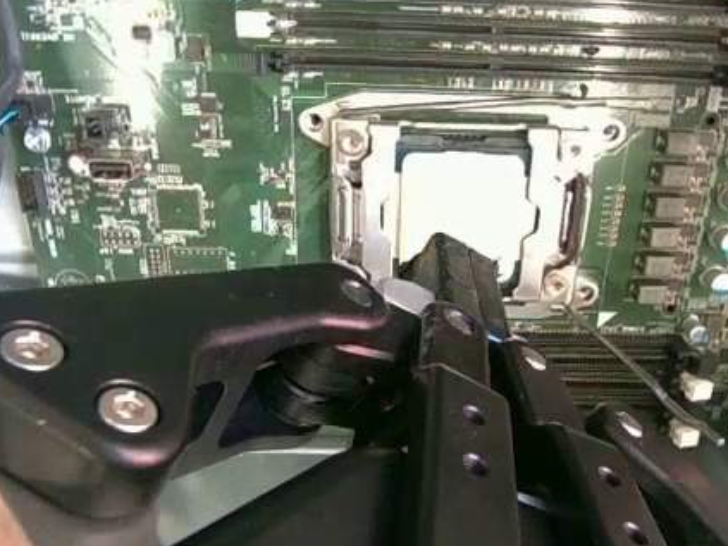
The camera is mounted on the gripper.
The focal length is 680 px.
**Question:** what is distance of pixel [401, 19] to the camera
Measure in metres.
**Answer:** About 0.206m.

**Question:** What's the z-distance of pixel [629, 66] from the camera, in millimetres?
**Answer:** It's about 208mm away.

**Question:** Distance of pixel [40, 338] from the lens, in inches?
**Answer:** About 2.9in from the camera.

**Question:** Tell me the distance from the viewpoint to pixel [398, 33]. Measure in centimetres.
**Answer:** Around 20.7cm.

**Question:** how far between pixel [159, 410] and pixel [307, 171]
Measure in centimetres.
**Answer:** Roughly 16.2cm.

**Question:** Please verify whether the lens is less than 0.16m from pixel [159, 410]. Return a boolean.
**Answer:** true

